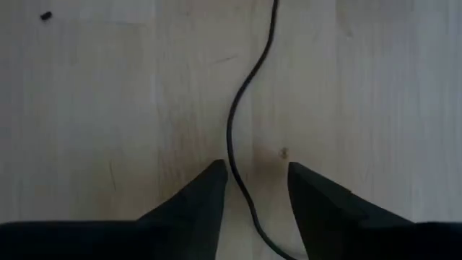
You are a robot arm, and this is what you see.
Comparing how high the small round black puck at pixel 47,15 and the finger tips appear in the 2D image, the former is higher.
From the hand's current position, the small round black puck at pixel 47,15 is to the left.
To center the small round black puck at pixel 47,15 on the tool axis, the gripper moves 8.5 centimetres left and 6.6 centimetres up.
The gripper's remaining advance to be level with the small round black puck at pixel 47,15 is 0.8 centimetres.
